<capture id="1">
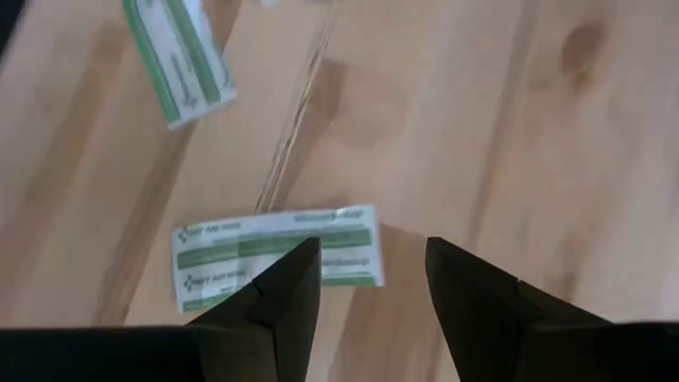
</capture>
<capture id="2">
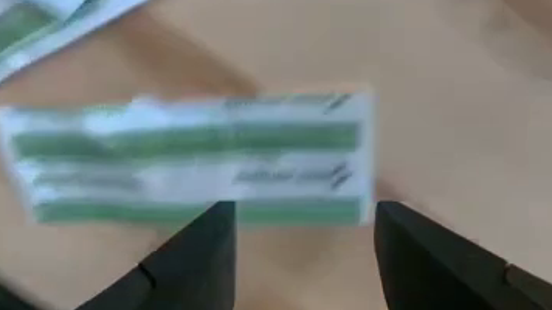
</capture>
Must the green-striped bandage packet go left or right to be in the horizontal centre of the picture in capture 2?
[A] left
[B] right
B
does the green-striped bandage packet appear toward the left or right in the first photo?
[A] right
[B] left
B
